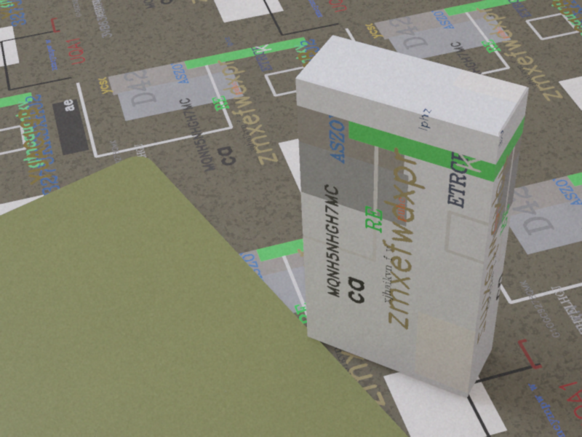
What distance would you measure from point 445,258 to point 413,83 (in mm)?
86

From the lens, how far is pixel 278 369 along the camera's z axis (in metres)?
0.567

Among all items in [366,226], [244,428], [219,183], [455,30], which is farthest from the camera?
[455,30]

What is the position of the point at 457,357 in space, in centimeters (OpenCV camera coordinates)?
(8.3, 6.9, 53.0)

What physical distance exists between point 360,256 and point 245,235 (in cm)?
14.2

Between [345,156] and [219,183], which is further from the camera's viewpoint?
[219,183]

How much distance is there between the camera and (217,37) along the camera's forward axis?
79.9 cm

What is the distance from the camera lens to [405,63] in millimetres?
465

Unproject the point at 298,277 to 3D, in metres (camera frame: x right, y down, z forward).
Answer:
(0.004, 0.034, 0.618)

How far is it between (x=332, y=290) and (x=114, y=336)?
13.0 centimetres

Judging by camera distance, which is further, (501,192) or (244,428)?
(244,428)

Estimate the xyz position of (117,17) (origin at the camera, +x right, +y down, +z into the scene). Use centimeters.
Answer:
(-13.5, -15.6, 82.4)

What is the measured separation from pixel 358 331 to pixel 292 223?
0.378 ft

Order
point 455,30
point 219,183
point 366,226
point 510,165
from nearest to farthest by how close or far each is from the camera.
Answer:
point 510,165
point 366,226
point 219,183
point 455,30

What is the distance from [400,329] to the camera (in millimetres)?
538

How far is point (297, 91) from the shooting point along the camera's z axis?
466 mm

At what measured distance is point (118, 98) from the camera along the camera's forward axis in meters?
0.749

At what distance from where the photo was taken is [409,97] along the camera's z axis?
1.465 feet

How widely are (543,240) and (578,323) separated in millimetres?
65

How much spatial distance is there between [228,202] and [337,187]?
0.604 ft

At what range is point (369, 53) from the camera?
0.471 metres

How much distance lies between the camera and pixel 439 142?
1.459 feet

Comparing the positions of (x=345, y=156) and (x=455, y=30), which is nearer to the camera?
(x=345, y=156)
